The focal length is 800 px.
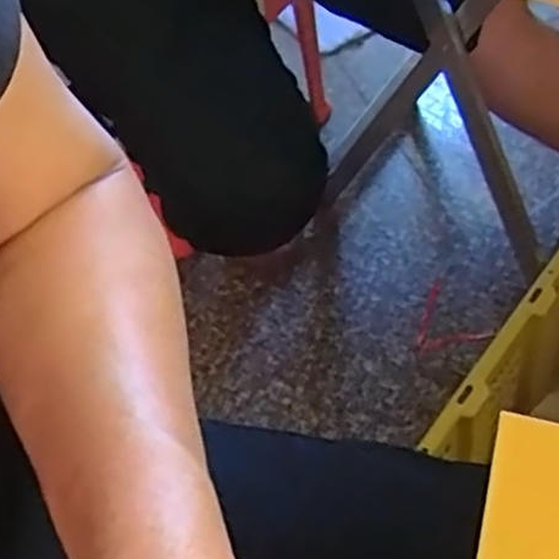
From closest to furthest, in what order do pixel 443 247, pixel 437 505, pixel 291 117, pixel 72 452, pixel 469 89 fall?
pixel 72 452
pixel 437 505
pixel 291 117
pixel 469 89
pixel 443 247

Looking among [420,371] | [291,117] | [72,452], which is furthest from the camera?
[420,371]

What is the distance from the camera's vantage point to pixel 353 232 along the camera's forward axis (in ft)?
3.510

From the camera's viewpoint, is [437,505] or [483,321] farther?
[483,321]

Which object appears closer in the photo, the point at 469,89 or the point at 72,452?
the point at 72,452

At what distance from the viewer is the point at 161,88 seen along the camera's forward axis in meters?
0.723

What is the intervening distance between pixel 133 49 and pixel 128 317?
0.479 m

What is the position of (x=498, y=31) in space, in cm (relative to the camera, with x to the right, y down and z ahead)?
(26.3, -29.7, 91.4)

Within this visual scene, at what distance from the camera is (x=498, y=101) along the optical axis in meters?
0.991

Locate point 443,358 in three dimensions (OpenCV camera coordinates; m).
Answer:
(0.194, 0.091, 0.934)

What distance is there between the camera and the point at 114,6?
70.7 centimetres

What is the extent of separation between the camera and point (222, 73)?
705mm

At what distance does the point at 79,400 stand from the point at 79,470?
0.080ft

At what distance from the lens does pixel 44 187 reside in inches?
12.46

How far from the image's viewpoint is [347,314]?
0.990 meters

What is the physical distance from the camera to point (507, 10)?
34.96 inches

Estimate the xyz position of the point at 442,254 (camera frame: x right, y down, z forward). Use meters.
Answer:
(0.214, -0.033, 1.027)

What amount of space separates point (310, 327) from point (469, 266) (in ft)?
0.723

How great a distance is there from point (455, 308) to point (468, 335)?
5.1cm

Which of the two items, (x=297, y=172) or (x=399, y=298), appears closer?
(x=297, y=172)

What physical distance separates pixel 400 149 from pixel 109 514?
0.974 meters

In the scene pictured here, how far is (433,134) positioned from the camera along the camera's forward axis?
1153mm

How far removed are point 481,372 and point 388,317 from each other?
0.322 meters
